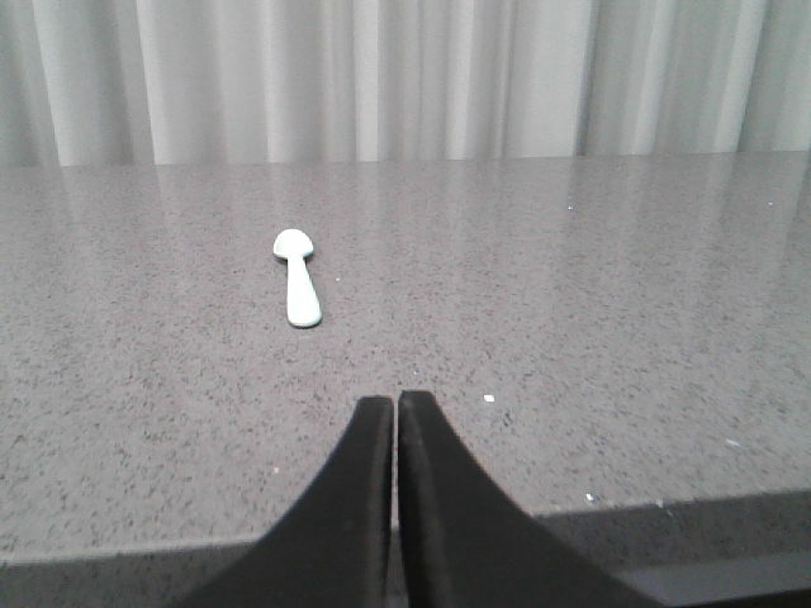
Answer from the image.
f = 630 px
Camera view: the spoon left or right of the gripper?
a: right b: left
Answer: b
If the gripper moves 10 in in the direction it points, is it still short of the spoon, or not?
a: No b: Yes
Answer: b
